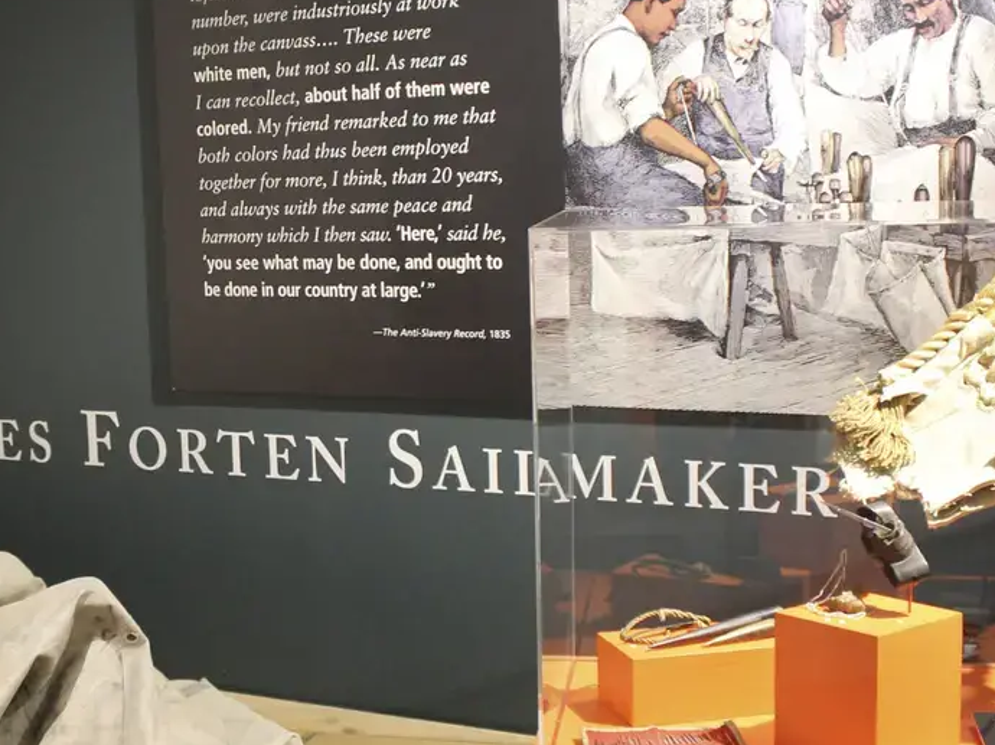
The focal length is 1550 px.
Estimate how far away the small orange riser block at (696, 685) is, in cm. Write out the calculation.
Opposite edges: (596, 677), (774, 681)
Actual size: about 25.3 cm
Size in pixels = sqrt((774 - 596)^2 + (681 - 677)^2) = 178 px
Depth = focal length * actual size / size in pixels = 1550 * 25.3 / 178 = 220.3 cm
